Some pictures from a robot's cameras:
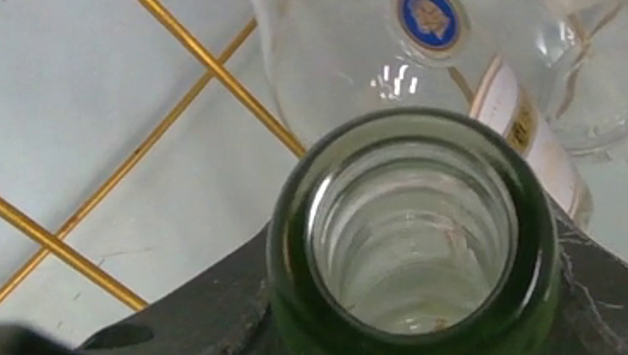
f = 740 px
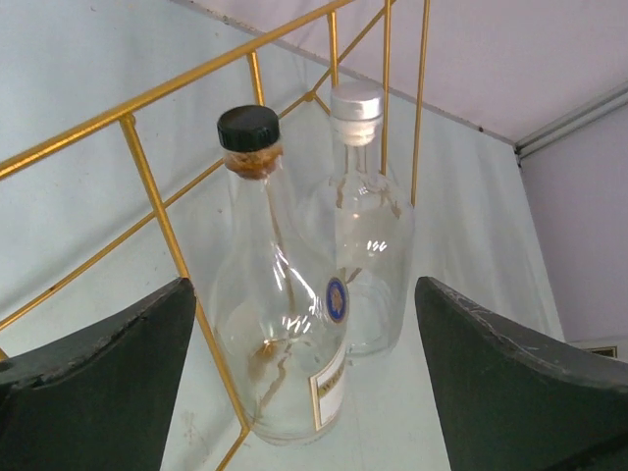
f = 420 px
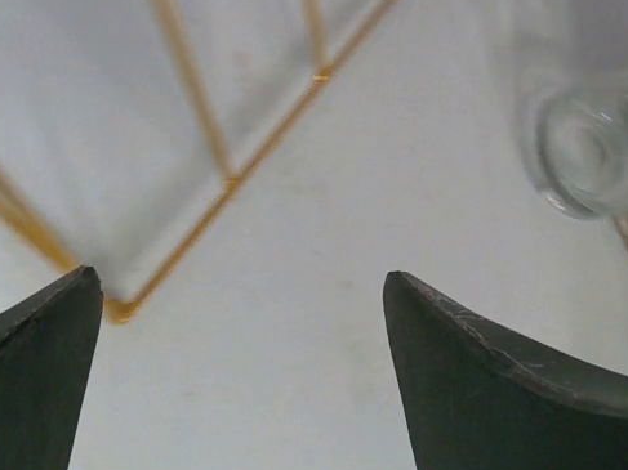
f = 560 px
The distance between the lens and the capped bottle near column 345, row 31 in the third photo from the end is 0.26 m.
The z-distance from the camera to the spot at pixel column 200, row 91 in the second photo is 0.45 m.
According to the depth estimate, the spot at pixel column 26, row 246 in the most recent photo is 0.23 m from the camera.
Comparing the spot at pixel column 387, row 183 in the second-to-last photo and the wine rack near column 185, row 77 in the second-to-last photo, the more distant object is the spot at pixel column 387, row 183 in the second-to-last photo.
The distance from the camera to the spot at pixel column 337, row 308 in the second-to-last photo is 0.25 m.
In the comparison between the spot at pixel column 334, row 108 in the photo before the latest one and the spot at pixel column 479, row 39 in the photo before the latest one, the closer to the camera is the spot at pixel column 334, row 108 in the photo before the latest one.
